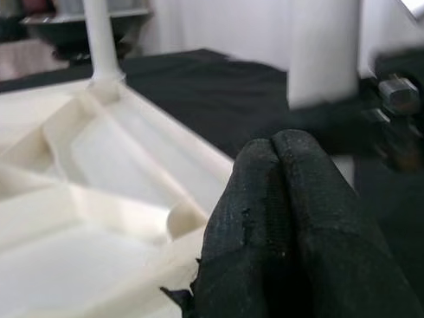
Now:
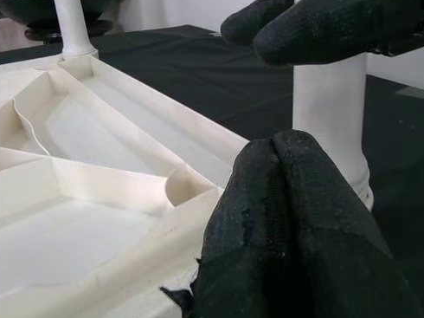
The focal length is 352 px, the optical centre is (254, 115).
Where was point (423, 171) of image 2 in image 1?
[421, 207]
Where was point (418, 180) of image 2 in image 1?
[415, 216]
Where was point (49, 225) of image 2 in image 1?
[62, 249]
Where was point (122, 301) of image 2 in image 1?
out of view
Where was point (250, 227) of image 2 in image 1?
on the gripper
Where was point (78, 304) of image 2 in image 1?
out of view
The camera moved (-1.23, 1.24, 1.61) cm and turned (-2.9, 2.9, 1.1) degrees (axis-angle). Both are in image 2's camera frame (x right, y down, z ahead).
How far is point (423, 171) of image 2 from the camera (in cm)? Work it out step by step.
In image 1: (421, 207)
Lens distortion: small
With the camera's turn undone = (421, 207) rotated by (2.9, -2.9, -1.1) degrees = (399, 183)
Disparity in x = 399 - 423 = -24 px
Pixels from centre = 399 - 254 = 145 px
Depth = (focal length · move right - pixels from centre · move ahead) / disparity = (352 · (-1.23) - 145 · 1.61) / (-24) = (-432.96 - 233.45) / (-24) = -666.41 / (-24) = 27.8 cm
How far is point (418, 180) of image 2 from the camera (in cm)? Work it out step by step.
In image 1: (415, 216)
Lens distortion: small
With the camera's turn undone = (415, 216) rotated by (2.9, -2.9, -1.1) degrees = (394, 192)
Disparity in x = 394 - 418 = -24 px
Pixels from centre = 394 - 254 = 140 px
Depth = (focal length · move right - pixels from centre · move ahead) / disparity = (352 · (-1.23) - 140 · 1.61) / (-24) = (-432.96 - 225.4) / (-24) = -658.36 / (-24) = 27.4 cm
